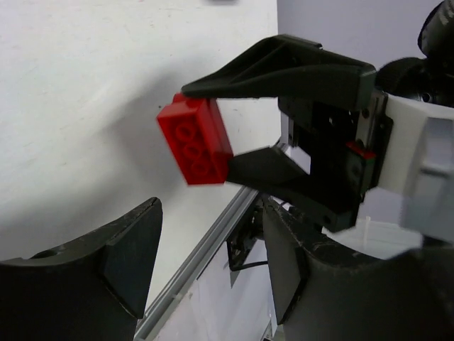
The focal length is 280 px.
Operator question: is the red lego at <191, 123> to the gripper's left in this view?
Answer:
yep
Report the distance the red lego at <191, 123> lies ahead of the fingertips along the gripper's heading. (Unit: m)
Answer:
roughly 0.063 meters
